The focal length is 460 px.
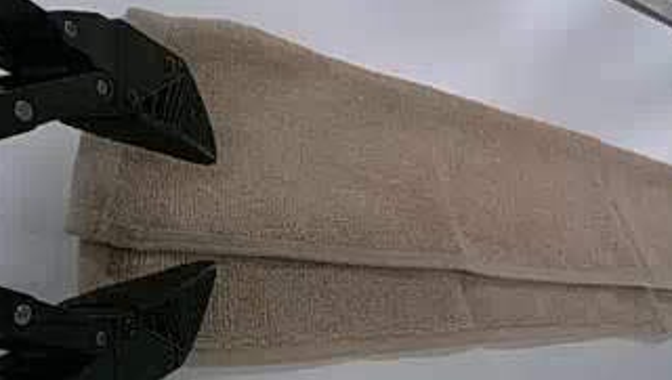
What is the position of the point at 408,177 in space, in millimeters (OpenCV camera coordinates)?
(46, -8, 284)

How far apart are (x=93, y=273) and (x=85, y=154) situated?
0.057m

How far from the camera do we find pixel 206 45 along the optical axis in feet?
0.863

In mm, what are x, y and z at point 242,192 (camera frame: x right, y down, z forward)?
(-46, 1, 231)

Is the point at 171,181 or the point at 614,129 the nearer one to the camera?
the point at 171,181

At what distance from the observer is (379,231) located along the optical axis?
0.252 meters

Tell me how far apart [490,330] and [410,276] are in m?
0.060

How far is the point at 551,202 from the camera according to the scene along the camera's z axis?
0.339 metres

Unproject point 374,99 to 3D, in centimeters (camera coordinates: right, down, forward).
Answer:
(2.6, -6.0, 30.6)

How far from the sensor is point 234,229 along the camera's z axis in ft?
0.714

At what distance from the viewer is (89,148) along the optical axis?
0.212 m

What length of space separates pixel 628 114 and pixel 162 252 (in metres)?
0.533

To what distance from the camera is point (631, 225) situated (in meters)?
0.376

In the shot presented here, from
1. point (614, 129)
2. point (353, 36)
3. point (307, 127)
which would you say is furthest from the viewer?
point (614, 129)

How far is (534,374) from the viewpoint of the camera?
255 mm

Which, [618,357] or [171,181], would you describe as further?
[618,357]

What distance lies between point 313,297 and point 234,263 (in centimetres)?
4.2

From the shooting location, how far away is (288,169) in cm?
25.0

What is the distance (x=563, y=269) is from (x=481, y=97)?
6.28 inches

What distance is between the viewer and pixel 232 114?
25.6 centimetres

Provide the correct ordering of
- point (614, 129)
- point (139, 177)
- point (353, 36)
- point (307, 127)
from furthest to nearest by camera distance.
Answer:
point (614, 129) → point (353, 36) → point (307, 127) → point (139, 177)
